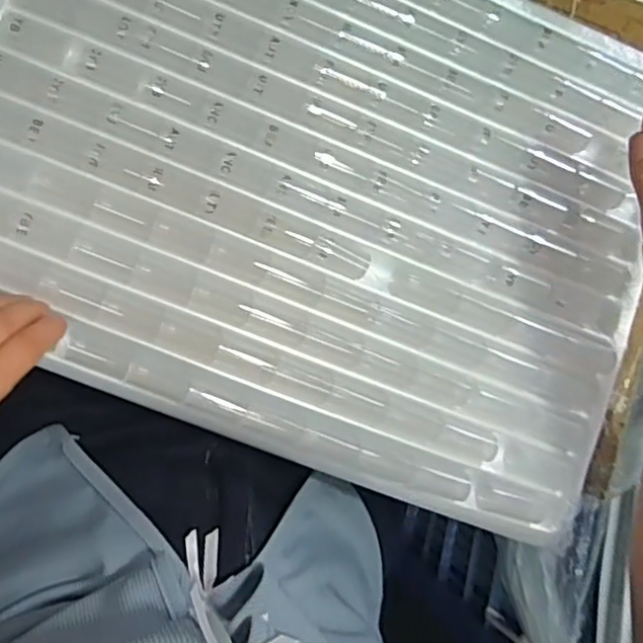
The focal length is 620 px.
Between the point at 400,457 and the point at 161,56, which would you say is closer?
the point at 161,56

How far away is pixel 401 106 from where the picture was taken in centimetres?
40.1

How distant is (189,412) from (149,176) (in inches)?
5.73

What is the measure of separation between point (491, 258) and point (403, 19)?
16.7 centimetres

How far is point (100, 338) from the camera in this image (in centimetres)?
36.0

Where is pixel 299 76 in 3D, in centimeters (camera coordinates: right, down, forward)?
(-1.4, -15.7, 37.9)

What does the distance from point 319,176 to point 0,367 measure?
0.216 meters

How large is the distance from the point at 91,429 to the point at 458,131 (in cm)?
31.4

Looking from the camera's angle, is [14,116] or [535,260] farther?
[535,260]

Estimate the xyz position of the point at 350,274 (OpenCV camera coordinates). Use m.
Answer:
(0.017, -0.031, 0.401)

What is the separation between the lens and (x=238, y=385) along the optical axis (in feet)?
1.265

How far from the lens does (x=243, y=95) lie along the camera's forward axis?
0.369 meters

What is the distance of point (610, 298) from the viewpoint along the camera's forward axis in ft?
1.487

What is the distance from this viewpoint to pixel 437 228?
413 millimetres

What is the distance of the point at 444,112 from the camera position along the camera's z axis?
0.408 metres

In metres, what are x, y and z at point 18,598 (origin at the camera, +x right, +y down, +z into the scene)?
(-0.170, 0.153, 0.351)

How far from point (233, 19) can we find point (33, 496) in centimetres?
32.7

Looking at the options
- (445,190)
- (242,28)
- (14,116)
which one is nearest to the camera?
(14,116)

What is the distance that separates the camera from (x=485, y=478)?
43.9cm

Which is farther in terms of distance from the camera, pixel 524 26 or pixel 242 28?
pixel 524 26

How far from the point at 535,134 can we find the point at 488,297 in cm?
11.5

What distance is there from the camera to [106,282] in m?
0.356

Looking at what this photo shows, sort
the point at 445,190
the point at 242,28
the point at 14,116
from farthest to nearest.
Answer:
the point at 445,190 → the point at 242,28 → the point at 14,116
